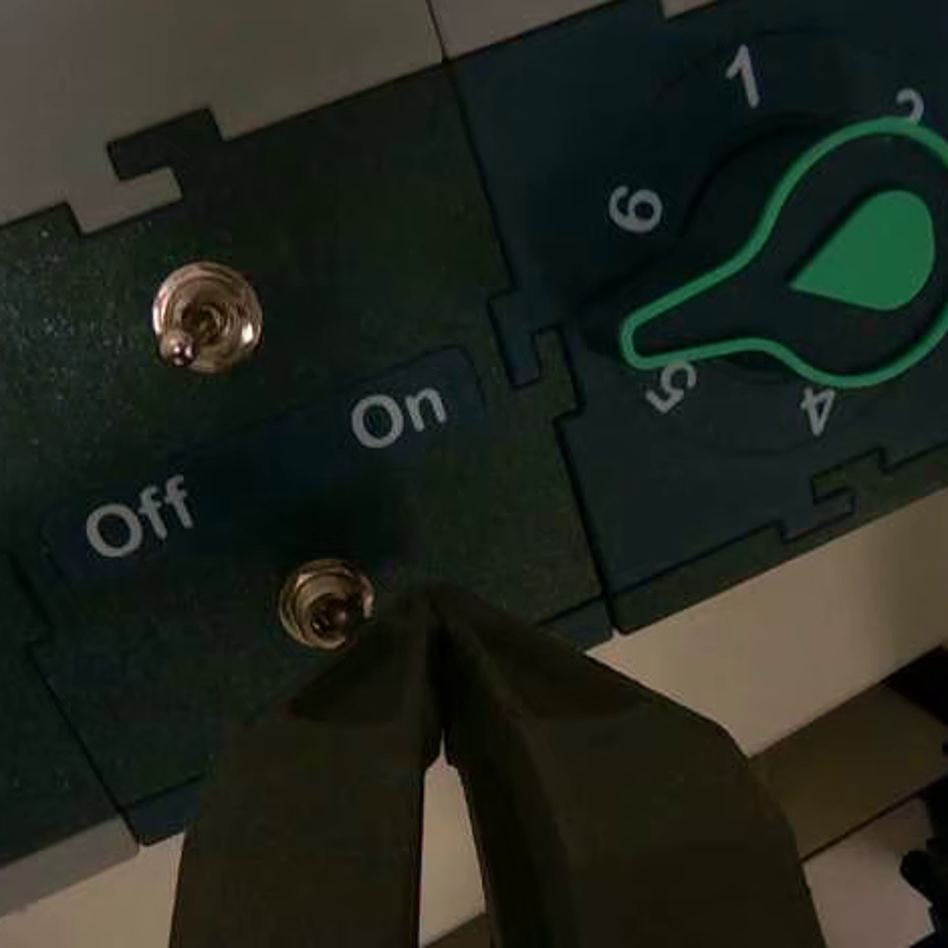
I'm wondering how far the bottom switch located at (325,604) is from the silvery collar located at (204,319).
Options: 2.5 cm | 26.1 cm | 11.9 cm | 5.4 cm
5.4 cm

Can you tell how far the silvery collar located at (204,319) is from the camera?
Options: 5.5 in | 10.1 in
5.5 in

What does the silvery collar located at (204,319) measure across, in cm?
1.7 cm

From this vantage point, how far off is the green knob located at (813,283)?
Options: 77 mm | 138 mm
138 mm

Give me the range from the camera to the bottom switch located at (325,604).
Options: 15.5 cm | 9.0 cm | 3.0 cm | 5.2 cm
15.5 cm

